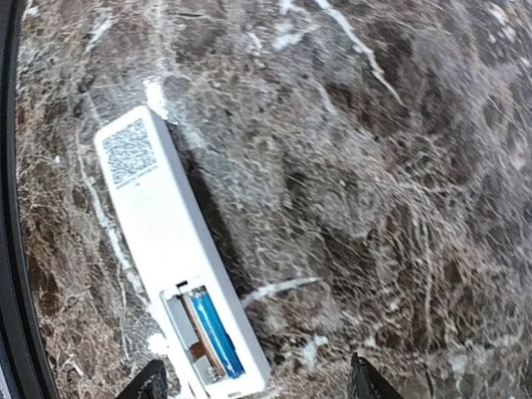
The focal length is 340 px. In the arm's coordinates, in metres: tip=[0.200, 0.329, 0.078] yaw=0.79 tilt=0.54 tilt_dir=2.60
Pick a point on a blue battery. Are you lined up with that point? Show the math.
Blue battery: pixel (209, 317)
Where the gripper would land: (277, 321)
Gap right in the picture ≈ -0.029 m
Gap up in the picture ≈ 0.005 m
Picture right, in the arm's axes = (cos(yaw), sin(yaw)) = (cos(0.79), sin(0.79)) = (0.704, 0.710)
Picture up, in the arm's axes = (-sin(yaw), cos(yaw)) = (-0.710, 0.704)
Move = gap right × picture right + gap up × picture up = -0.029 × (0.704, 0.710) + 0.005 × (-0.710, 0.704) = (-0.024, -0.017) m
Goal = tip + move = (0.200, 0.329) + (-0.024, -0.017) = (0.176, 0.312) m
Distance to move = √((-0.024)² + (-0.017)²) = 0.029 m
Lined up (within 0.02 m)? 0.029 ≥ 0.02, so no
